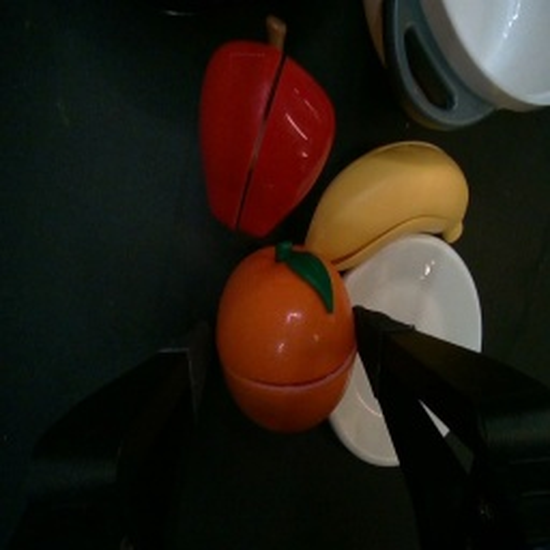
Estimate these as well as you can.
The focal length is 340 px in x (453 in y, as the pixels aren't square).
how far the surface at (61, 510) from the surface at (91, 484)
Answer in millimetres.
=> 7
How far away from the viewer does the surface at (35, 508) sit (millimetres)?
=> 69
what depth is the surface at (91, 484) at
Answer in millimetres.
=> 69
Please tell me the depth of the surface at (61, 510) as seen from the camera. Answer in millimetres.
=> 69
